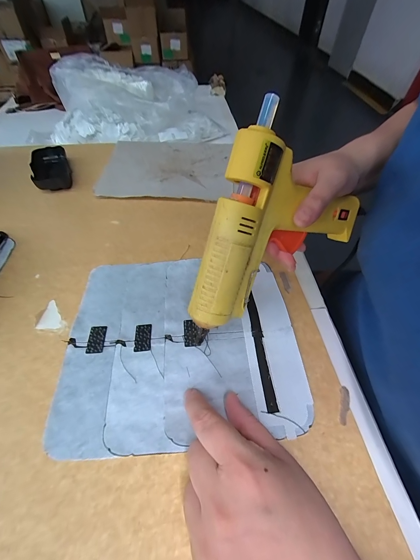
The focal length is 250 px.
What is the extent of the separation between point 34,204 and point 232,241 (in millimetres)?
357

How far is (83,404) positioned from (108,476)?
60 millimetres

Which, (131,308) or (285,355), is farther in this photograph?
(131,308)

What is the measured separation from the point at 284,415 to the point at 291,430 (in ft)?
0.038

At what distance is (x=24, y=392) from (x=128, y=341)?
9.6 cm

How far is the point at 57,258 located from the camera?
0.323 metres

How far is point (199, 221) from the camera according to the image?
1.180 ft

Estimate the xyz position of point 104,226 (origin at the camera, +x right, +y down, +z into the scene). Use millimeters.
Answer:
(-154, -78, 361)

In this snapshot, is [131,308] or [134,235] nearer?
[131,308]

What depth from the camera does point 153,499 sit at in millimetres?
179

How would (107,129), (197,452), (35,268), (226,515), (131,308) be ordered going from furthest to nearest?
(107,129), (35,268), (131,308), (197,452), (226,515)

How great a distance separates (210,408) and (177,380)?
5.6 centimetres

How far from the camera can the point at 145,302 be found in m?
0.279

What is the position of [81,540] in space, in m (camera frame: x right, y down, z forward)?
(-0.086, 0.173, 0.166)

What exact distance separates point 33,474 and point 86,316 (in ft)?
0.439

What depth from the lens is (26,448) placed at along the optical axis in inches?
7.73

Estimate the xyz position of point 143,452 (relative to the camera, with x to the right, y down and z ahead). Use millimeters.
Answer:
(-51, 134, 193)

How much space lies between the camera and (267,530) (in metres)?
0.130

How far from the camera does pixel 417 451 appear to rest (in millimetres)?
175

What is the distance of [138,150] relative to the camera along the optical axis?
1.553ft

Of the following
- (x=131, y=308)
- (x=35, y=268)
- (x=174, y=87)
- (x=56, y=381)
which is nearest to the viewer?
(x=56, y=381)

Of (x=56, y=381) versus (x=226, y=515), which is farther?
(x=56, y=381)

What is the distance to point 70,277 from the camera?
0.303m
